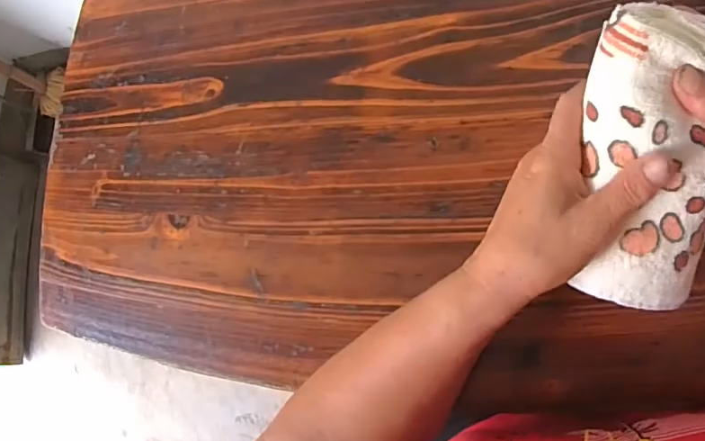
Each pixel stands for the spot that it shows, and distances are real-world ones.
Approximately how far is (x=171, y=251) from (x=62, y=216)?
175mm

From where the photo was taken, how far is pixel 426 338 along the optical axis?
0.316 meters

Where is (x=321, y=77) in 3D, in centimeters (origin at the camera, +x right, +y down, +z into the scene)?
(-2.8, -11.4, 44.4)

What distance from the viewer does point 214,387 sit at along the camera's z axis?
4.548 ft

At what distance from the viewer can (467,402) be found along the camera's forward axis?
1.276ft

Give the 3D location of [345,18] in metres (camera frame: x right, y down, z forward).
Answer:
(-0.011, -0.166, 0.443)

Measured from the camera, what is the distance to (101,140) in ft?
1.756

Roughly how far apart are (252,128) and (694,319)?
0.371 m

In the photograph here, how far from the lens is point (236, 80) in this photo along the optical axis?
0.476 meters

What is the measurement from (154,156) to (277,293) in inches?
7.12

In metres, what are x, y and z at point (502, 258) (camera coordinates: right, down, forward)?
(0.081, 0.021, 0.297)

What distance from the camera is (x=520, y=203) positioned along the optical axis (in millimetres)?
295

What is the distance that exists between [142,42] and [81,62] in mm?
101

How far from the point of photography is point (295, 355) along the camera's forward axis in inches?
16.97

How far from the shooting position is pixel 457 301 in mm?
308

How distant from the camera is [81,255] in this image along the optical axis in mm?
535
